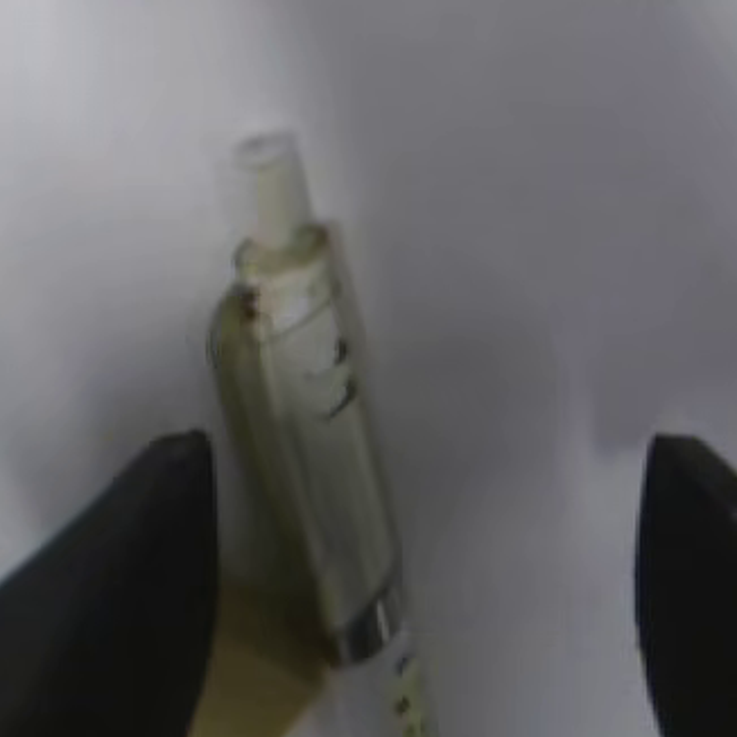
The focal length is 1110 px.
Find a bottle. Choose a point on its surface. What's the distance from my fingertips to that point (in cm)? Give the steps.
Where the fingertips would meet: at (423, 514), depth ≈ 12.0 cm
Bottle: at (283, 349), depth ≈ 12.5 cm
Ahead = object depth - fingertip depth = 12.5 - 12.0 = 0.5 cm
Right of the fingertips ≈ -1.6 cm
Down from the fingertips ≈ -1.7 cm
Distance = √(ahead² + right² + down²) = √(0.5² + (-1.6)² + (-1.7)²) = 2.4 cm
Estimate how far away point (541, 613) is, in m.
0.146
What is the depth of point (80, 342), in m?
0.126
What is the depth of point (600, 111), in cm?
12.4
